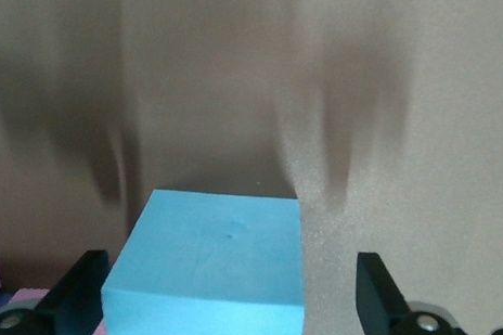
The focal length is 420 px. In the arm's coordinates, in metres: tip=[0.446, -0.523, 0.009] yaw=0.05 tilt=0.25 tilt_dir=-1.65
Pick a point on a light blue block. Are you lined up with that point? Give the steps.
Light blue block: pixel (204, 288)
Where the gripper would land: (232, 276)
Error right in the image: about -0.004 m
Error up in the image: about 0.026 m (measured parallel to the ground, though from here the point appears below the landing spot)
Image right, in the arm's axes = (cos(yaw), sin(yaw)) = (cos(0.05), sin(0.05)) = (0.999, 0.050)
Image up, in the arm's axes = (-sin(yaw), cos(yaw)) = (-0.050, 0.999)
Move = error right * image right + error up * image up = -0.004 * (0.999, 0.050) + 0.026 * (-0.050, 0.999) = (-0.005, 0.026) m
New position = tip + move = (0.446, -0.523) + (-0.005, 0.026) = (0.441, -0.497) m
Length of the move = sqrt((-0.005)^2 + 0.026^2) = 0.026 m
Lined up (within 0.02 m)? 0.026 >= 0.02, so no
